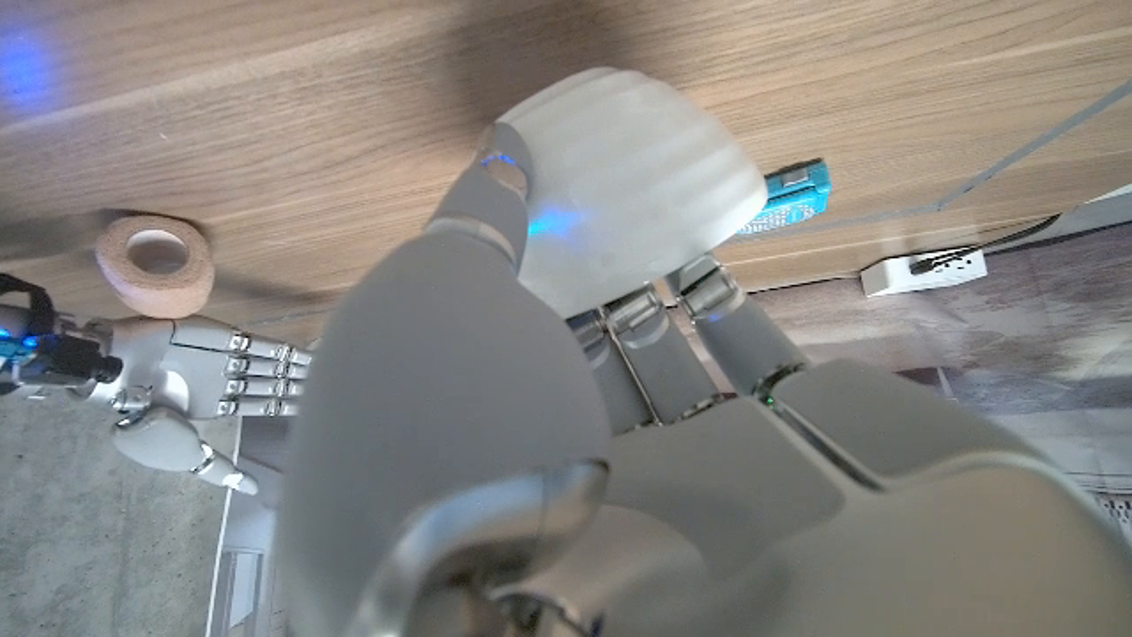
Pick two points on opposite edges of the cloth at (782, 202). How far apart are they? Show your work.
Actual size ≈ 4.1 cm
Edge pixels: (774, 174), (789, 223)
Apparent size = √((789 - 774)² + (223 - 174)²) = 51 px
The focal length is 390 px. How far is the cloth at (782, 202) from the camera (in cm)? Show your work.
Depth = focal length × actual size / apparent size = 390 × 4.1 / 51 = 31.4 cm
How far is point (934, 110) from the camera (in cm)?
27.1
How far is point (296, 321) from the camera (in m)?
0.616
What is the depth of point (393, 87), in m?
0.205
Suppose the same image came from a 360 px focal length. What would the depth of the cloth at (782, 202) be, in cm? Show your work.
Depth = focal length × actual size / apparent size = 360 × 4.1 / 51 = 28.9 cm
